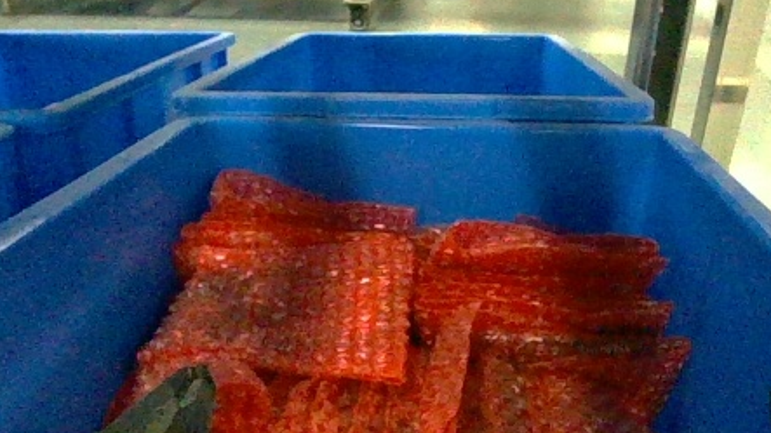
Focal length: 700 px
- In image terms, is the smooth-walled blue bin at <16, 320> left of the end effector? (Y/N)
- Y
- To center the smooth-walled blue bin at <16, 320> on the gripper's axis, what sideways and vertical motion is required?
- left by 0.185 m, down by 0.111 m
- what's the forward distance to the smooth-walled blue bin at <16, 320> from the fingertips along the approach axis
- 0.156 m
